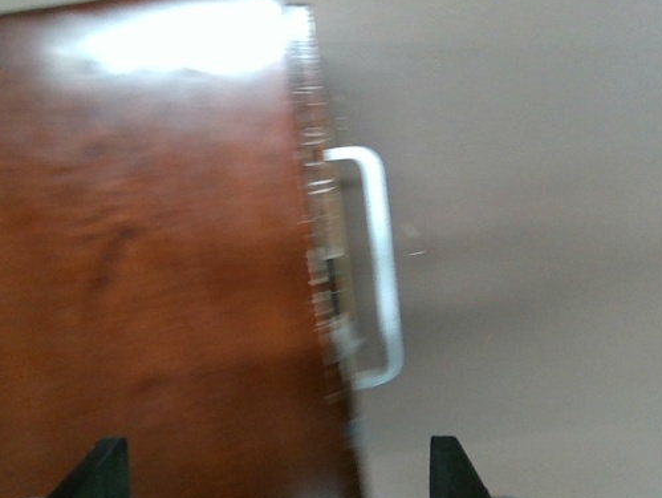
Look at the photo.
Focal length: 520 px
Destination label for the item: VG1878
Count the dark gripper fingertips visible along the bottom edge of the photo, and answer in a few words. Two fingertips
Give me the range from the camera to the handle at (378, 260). Approximately 50.4 cm
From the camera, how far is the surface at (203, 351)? Approximately 29.2 cm
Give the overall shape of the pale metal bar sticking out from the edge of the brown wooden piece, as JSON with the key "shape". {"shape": "U-shaped"}
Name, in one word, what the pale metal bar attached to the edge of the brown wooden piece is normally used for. Pulling
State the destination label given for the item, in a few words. VG1878
